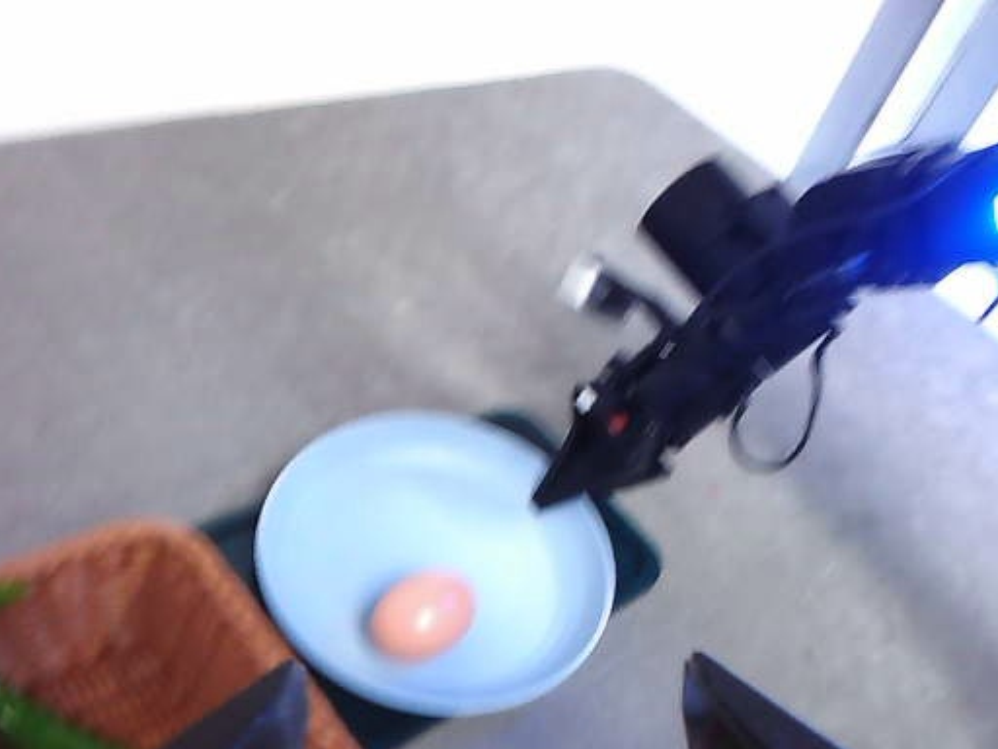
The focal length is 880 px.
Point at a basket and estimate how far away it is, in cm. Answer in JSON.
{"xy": [153, 623], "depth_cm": 43.6}
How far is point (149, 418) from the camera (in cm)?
55.0
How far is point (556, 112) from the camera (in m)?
1.01
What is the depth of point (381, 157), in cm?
83.2
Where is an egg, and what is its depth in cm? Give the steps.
Position in the image: (422, 617)
Edge pixels: (384, 653), (459, 579)
Span in pixels = √((459 - 384)² + (653 - 579)²) = 105 px
Real span ≈ 5.7 cm
Depth = focal length · real span / span in pixels = 880 · 5.7 / 105 = 47.8 cm
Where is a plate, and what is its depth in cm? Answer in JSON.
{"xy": [445, 488], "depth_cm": 57.6}
